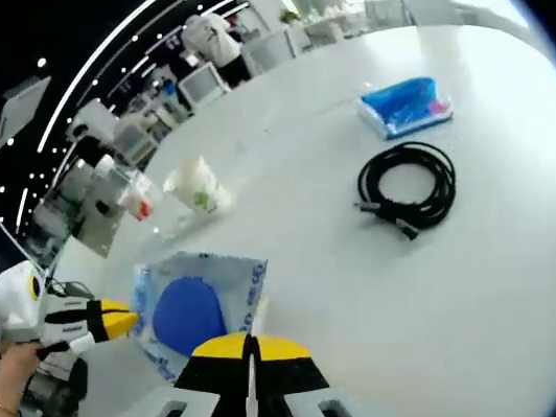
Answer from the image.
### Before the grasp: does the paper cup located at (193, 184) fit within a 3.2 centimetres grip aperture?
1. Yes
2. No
2

